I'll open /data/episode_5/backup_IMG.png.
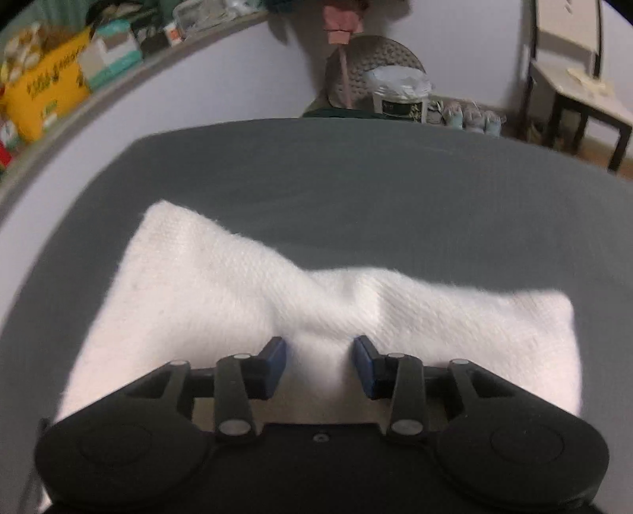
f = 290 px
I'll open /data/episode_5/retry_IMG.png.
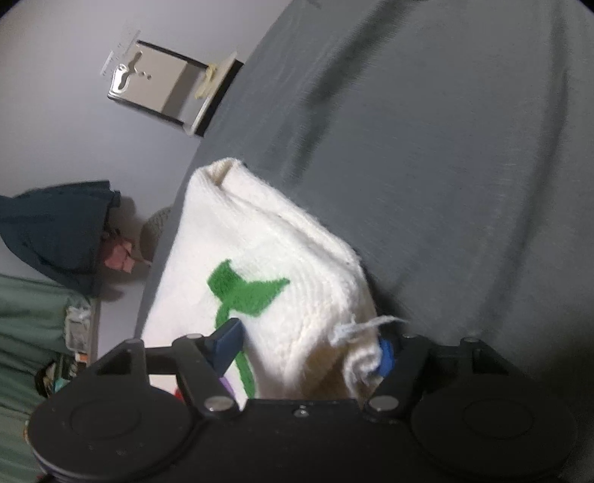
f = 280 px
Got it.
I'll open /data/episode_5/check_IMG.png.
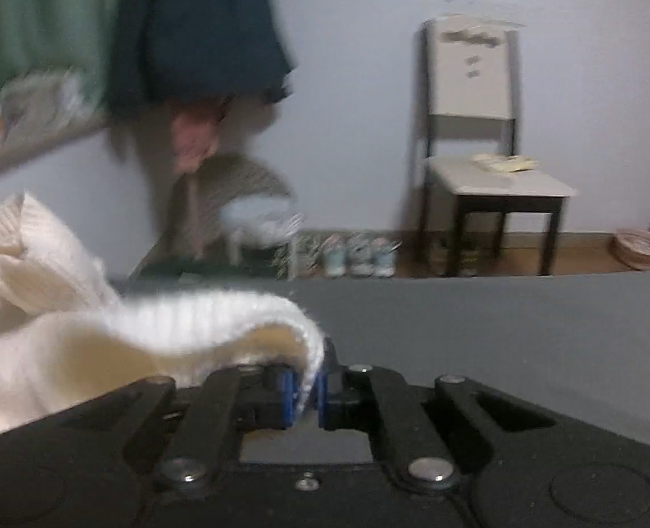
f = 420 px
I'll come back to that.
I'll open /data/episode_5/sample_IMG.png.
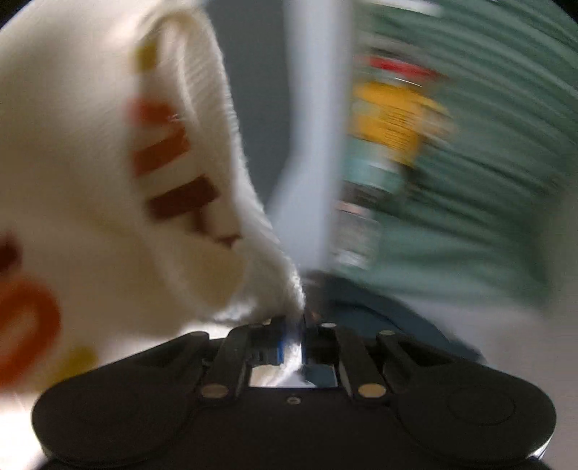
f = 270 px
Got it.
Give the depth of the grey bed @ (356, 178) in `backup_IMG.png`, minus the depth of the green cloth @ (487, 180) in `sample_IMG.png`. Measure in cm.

-91.0cm.

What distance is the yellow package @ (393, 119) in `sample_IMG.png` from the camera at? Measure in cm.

~92.6cm.

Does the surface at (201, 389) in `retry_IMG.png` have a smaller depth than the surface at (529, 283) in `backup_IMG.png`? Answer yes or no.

Yes.

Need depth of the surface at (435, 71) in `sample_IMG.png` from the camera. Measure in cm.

~87.2cm.

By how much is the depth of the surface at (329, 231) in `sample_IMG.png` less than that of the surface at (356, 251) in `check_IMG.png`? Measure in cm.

39.9cm.

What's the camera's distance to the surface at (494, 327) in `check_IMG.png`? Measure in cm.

~41.1cm.

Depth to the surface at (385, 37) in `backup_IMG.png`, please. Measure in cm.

~99.6cm.

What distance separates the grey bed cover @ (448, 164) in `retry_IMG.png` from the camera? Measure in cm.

~11.5cm.

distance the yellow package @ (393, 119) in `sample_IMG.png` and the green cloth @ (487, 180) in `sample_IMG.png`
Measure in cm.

~76.5cm.

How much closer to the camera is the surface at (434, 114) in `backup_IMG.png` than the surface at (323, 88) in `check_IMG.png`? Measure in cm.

37.1cm.

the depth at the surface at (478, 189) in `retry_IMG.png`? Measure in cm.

~10.2cm.

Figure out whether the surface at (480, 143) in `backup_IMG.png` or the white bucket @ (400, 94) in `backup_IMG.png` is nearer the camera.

The surface at (480, 143) in `backup_IMG.png`.

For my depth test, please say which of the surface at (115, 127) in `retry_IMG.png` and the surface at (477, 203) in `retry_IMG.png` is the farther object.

The surface at (115, 127) in `retry_IMG.png`.

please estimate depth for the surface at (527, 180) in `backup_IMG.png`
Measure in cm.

~24.5cm.

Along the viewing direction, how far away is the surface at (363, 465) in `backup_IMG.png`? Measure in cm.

~4.8cm.

